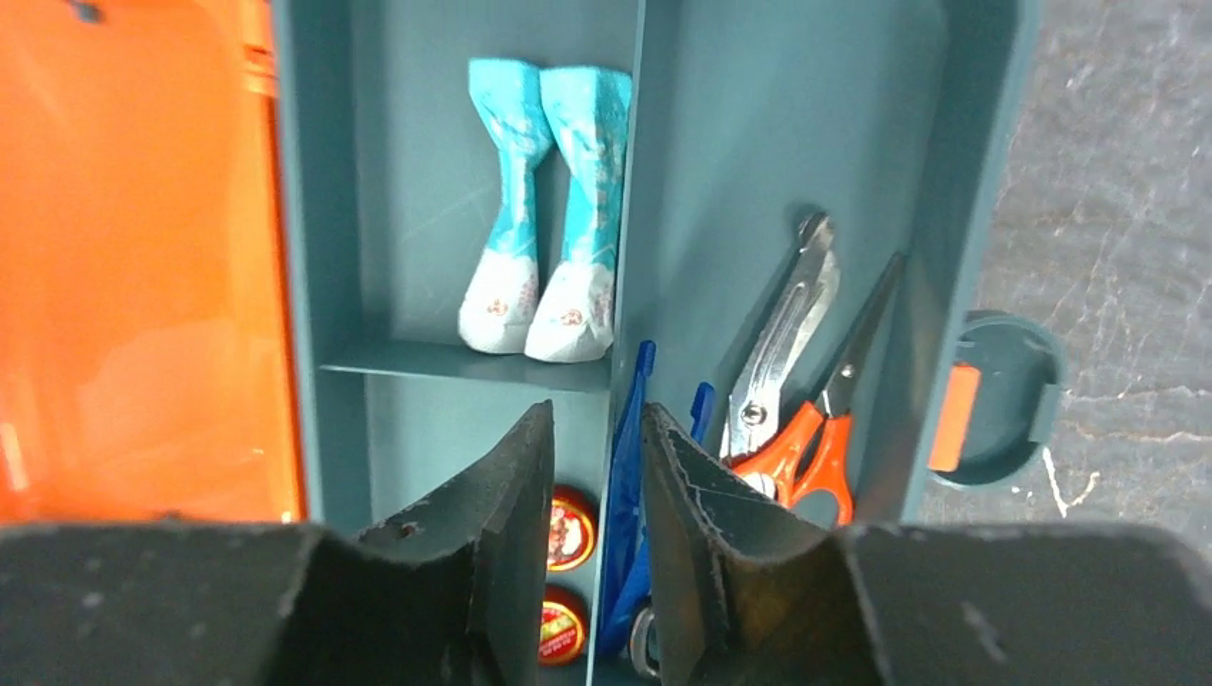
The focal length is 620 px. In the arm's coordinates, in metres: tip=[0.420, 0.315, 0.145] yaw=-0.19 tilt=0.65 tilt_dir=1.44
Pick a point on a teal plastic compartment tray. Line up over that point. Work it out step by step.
Teal plastic compartment tray: at (822, 103)
Going straight down, the gripper lands at: (598, 401)
Offset right in the picture: about 0.054 m
Offset up in the picture: about 0.073 m
Picture right, in the arm's axes = (cos(yaw), sin(yaw)) = (cos(-0.19), sin(-0.19)) = (0.982, -0.189)
Picture up, in the arm's axes = (-sin(yaw), cos(yaw)) = (0.189, 0.982)
Move = offset right * picture right + offset up * picture up = 0.054 * (0.982, -0.189) + 0.073 * (0.189, 0.982) = (0.067, 0.061) m
New position = tip + move = (0.420, 0.315) + (0.067, 0.061) = (0.487, 0.376) m
Distance to move = sqrt(0.067^2 + 0.061^2) = 0.091 m
Lined up already (within 0.02 m)? 0.091 >= 0.02, so no
